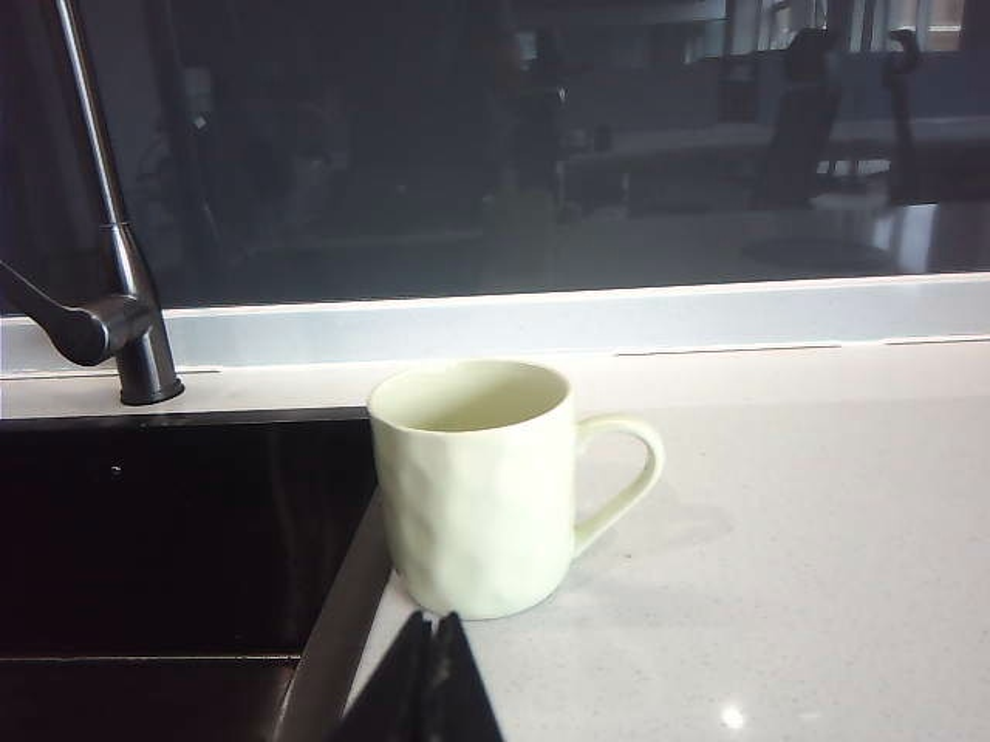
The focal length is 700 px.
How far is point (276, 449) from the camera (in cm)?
47.1
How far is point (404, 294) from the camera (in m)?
0.623
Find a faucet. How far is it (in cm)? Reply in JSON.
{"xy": [121, 325], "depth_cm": 52.0}
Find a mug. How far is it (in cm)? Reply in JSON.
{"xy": [480, 439], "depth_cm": 25.5}
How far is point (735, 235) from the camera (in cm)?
60.1
